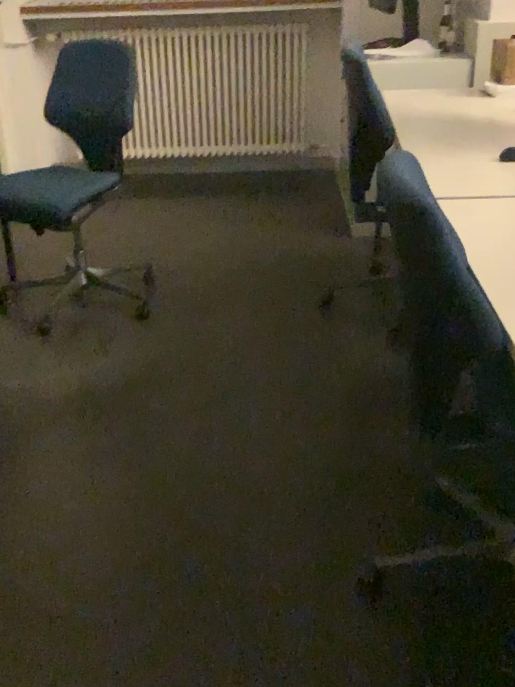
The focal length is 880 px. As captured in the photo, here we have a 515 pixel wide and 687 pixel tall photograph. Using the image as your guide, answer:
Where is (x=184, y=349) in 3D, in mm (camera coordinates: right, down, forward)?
(-268, 23, 3200)

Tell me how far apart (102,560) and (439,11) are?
3.79 metres

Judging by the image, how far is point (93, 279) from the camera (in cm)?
376

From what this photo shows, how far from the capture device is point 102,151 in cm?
344

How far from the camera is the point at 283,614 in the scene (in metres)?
1.98

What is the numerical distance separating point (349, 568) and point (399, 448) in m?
0.56

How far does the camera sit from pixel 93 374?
304cm

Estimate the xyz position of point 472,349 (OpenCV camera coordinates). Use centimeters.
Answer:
(40, 1, 164)

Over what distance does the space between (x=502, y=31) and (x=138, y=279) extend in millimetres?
1834

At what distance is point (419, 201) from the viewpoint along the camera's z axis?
5.17 ft

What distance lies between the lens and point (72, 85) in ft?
11.4

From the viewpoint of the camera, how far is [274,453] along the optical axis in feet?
8.49

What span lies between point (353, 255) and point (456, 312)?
2.44 metres

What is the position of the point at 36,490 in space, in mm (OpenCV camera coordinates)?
(-621, 410, 2432)

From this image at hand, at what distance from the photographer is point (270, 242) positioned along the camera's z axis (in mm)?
4238

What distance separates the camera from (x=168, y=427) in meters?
2.72

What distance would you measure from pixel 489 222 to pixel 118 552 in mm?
1226
